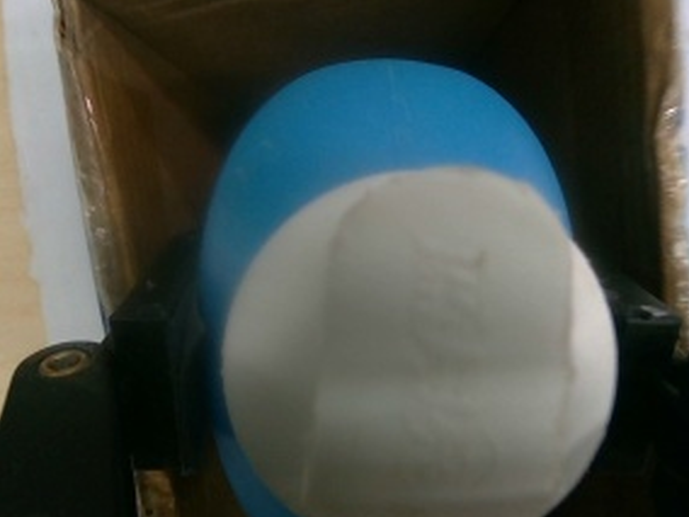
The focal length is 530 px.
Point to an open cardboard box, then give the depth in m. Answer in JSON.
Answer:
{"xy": [105, 158], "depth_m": 0.093}

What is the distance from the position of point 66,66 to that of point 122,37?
0.02 m

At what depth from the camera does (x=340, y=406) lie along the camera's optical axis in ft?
0.20

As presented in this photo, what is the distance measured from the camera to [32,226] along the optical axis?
0.27 m

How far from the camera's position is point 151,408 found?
0.247 feet

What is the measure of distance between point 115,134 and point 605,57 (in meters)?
0.09

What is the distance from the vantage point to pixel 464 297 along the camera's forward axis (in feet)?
0.20

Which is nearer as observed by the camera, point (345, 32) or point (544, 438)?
point (544, 438)

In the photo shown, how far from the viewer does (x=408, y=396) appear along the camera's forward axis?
0.204 ft

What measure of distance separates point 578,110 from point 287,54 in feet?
0.20

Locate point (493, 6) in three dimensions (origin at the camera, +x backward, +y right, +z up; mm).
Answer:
(-126, 36, 60)

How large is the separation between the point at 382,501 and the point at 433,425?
0.01 meters

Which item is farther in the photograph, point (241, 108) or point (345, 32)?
point (241, 108)

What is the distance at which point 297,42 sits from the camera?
109 millimetres

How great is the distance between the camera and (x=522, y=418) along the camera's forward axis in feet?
0.21

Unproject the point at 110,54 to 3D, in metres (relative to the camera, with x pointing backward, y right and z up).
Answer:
(-0.098, -0.045, 0.039)

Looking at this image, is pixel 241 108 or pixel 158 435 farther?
pixel 241 108

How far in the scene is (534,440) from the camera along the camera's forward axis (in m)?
0.06
